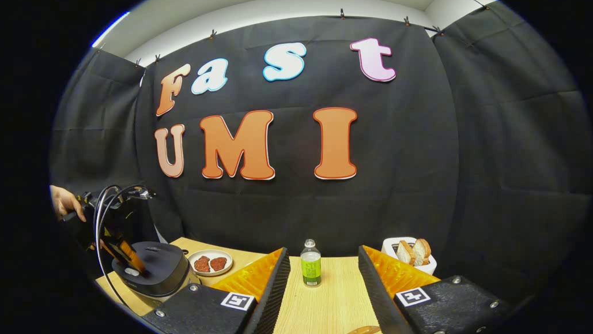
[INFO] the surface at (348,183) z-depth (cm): 69
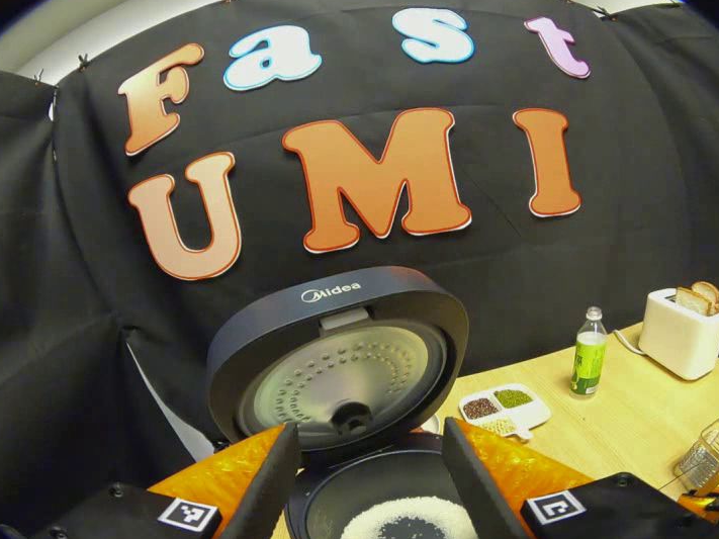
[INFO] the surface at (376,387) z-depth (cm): 29
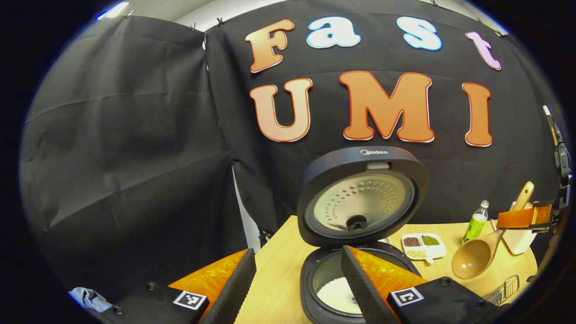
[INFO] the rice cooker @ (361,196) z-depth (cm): 28
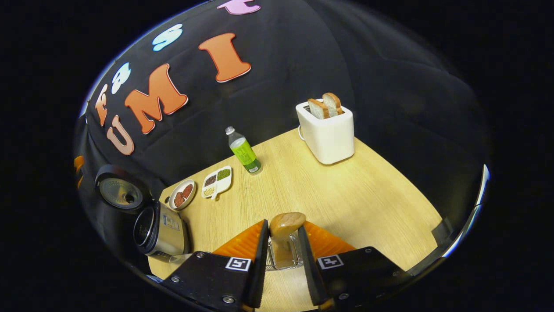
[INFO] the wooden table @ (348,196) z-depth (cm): 30
